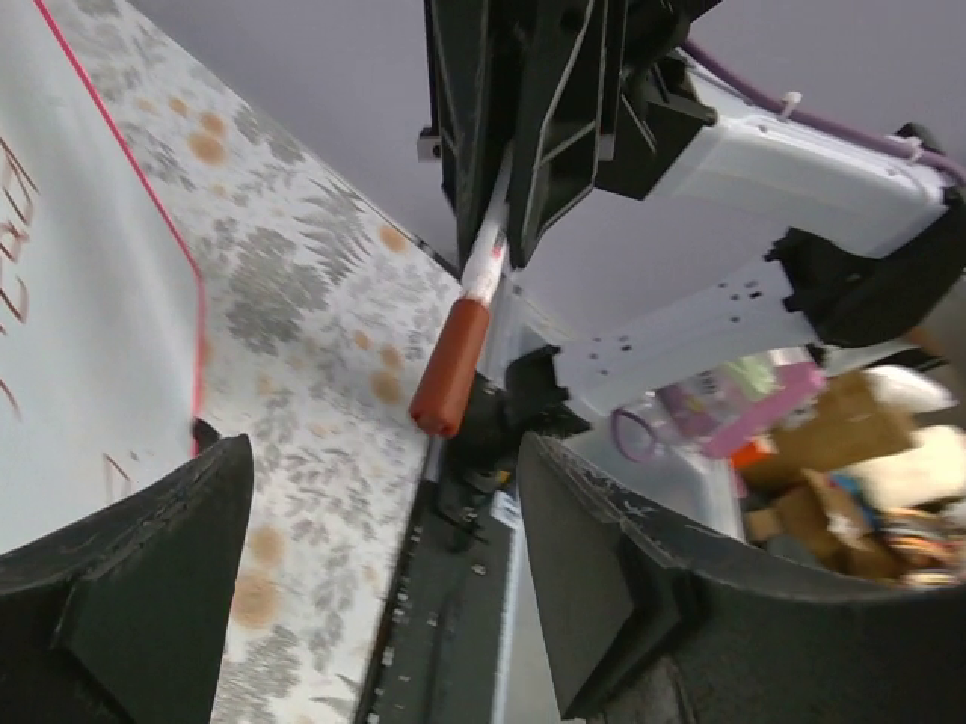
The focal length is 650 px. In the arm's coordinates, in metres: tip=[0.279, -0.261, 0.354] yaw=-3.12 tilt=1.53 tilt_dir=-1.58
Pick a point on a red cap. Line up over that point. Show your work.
Red cap: at (452, 362)
Going straight down, the gripper lands at: (40, 687)
Offset right in the picture: about 0.007 m
Offset up in the picture: about 0.019 m
Picture right, in the arm's axes = (cos(yaw), sin(yaw)) = (cos(-3.12), sin(-3.12)) = (-1.000, -0.022)
Picture up, in the arm's axes = (-sin(yaw), cos(yaw)) = (0.022, -1.000)
Move = offset right * picture right + offset up * picture up = 0.007 * (-1.000, -0.022) + 0.019 * (0.022, -1.000) = (-0.007, -0.019) m
Target = tip + move = (0.279, -0.261) + (-0.007, -0.019) = (0.272, -0.280) m
Distance to move = sqrt((-0.007)^2 + (-0.019)^2) = 0.02025 m
Lined up to begin with (within 0.02 m)? 0.02025 >= 0.02, so no
